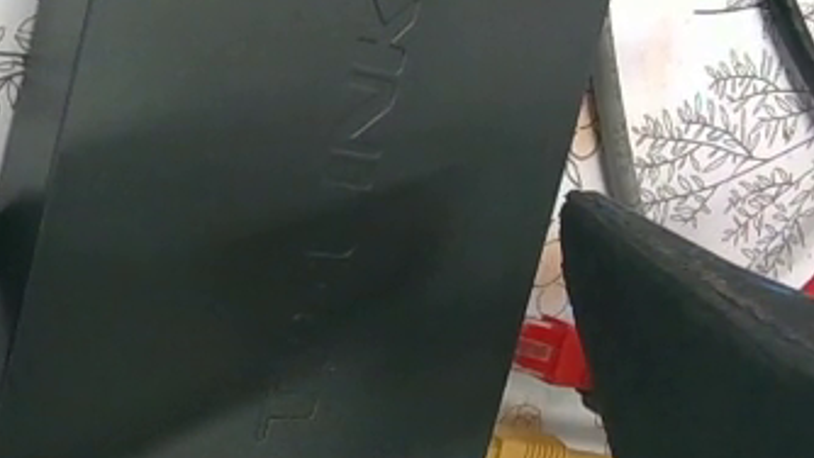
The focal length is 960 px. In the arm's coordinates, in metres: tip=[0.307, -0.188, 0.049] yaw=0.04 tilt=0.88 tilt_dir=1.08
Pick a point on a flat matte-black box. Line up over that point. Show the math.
Flat matte-black box: pixel (283, 110)
Spot straight below the gripper: (279, 209)
Error right in the image ≈ 0.000 m
Error up in the image ≈ 0.016 m
Image right, in the arm's axes = (cos(yaw), sin(yaw)) = (cos(0.04), sin(0.04)) = (0.999, 0.040)
Image up, in the arm's axes = (-sin(yaw), cos(yaw)) = (-0.040, 0.999)
Move = error right × image right + error up × image up = 0.000 × (0.999, 0.040) + 0.016 × (-0.040, 0.999) = (-0.001, 0.016) m
Target = tip + move = (0.307, -0.188) + (-0.001, 0.016) = (0.306, -0.172) m
Length of the move = √((-0.001)² + 0.016²) = 0.016 m
Lined up before moving (within 0.02 m)? 0.016 < 0.02, so yes
